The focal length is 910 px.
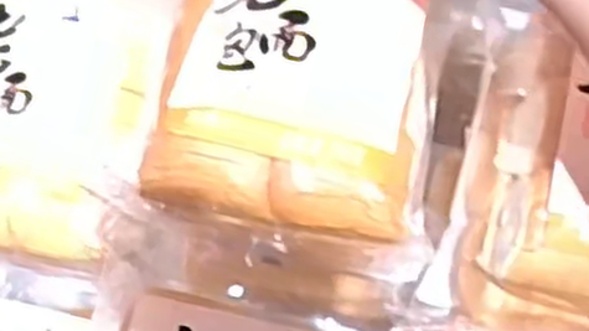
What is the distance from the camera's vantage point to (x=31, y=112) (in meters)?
0.576

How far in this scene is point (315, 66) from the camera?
44.9 centimetres

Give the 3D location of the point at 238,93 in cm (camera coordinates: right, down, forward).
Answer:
(-2.7, -3.5, 44.6)

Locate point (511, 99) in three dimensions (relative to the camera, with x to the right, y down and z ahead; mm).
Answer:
(116, -35, 487)

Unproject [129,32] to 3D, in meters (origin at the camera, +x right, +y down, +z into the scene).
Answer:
(-0.106, -0.085, 0.583)

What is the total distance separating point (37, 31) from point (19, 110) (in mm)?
54

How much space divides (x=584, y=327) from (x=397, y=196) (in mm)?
113

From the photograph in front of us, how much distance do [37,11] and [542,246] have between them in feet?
1.177

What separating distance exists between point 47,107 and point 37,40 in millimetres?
45

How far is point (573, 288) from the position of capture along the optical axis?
420mm

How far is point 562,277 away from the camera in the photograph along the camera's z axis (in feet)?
1.372

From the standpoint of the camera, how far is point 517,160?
46.2 centimetres

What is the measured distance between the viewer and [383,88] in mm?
451

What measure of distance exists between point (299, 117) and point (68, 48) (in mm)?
209

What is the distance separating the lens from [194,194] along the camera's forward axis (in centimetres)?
44.8

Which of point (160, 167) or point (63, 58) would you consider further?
point (63, 58)

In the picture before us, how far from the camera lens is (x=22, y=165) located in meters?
0.573

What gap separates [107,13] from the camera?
23.22 inches

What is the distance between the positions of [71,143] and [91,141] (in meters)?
0.012

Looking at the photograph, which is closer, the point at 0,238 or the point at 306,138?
the point at 306,138
